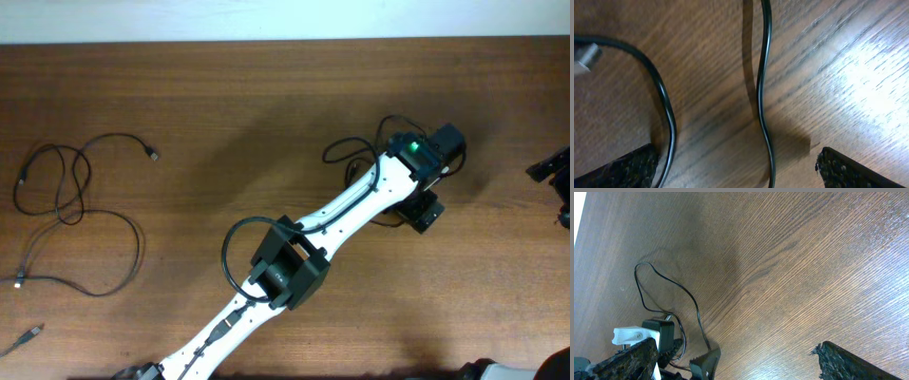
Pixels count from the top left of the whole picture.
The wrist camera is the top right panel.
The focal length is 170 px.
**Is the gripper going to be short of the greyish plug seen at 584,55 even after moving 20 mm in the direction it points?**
no

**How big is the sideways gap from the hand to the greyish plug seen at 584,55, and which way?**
That's 7.3 cm to the left.

